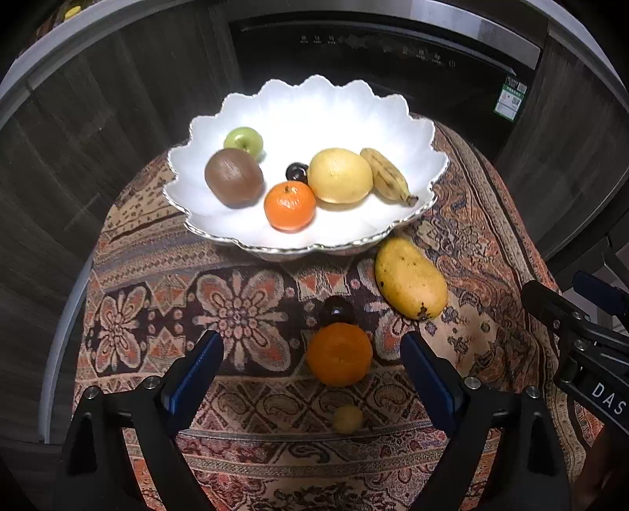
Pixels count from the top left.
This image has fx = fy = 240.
* **Euclidean the dark plum located at (x=336, y=310)–the small yellow fruit located at (x=348, y=420):** 8.1 centimeters
* **Euclidean the white scalloped bowl located at (x=416, y=137)–the mango located at (x=409, y=283):** 16.5 centimeters
* **Euclidean the surface at (x=456, y=447)–the surface at (x=273, y=358):** 15.7 centimeters
* **Euclidean the green apple located at (x=244, y=140)–the surface at (x=397, y=179):** 17.0 centimeters
* **Euclidean the surface at (x=491, y=132)–the surface at (x=304, y=280):** 44.9 centimeters
* **Euclidean the surface at (x=346, y=462)–the surface at (x=451, y=117):** 53.0 centimeters
